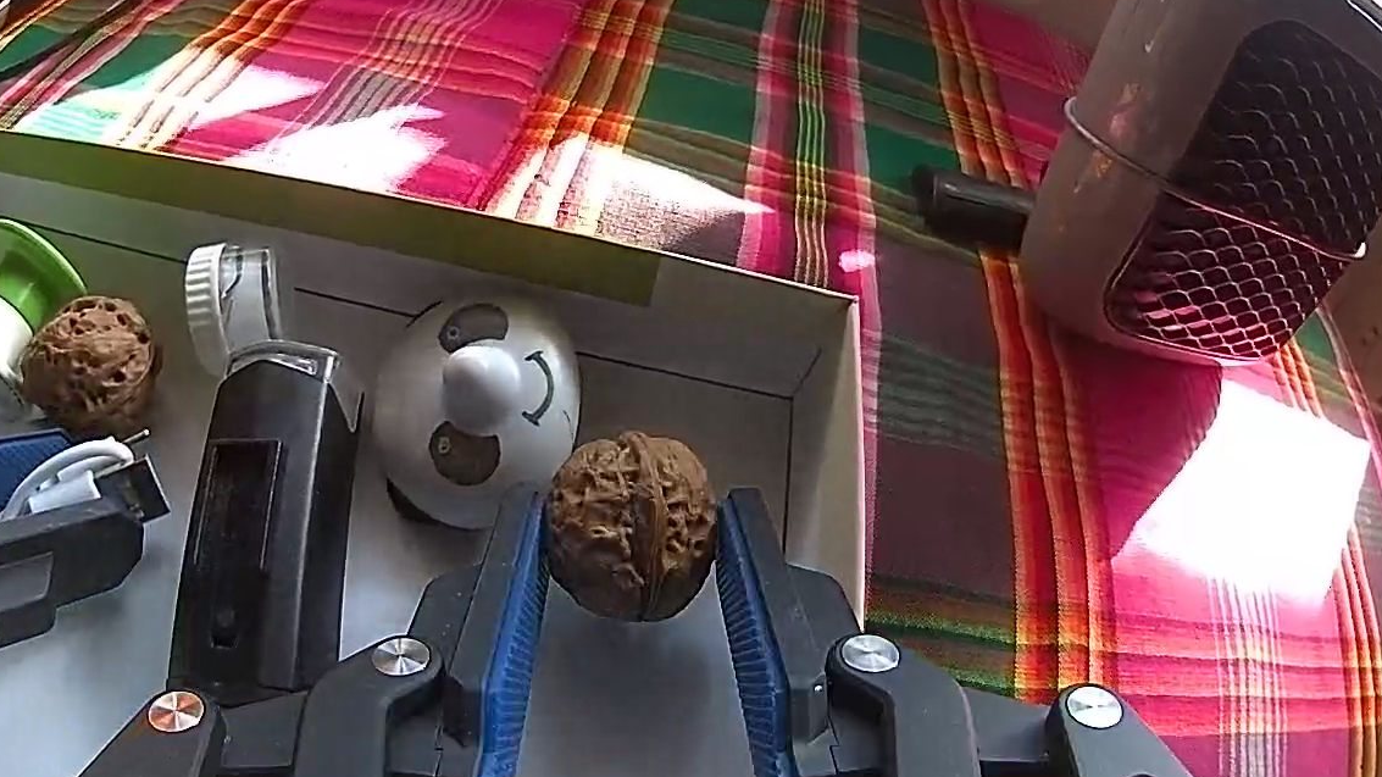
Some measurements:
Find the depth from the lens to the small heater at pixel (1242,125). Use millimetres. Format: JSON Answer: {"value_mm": 124}
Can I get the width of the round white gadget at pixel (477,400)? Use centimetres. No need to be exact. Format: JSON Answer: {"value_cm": 4}
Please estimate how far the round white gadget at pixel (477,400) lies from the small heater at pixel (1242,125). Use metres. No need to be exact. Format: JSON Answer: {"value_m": 0.18}
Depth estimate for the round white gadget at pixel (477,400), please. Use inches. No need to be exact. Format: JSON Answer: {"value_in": 5}
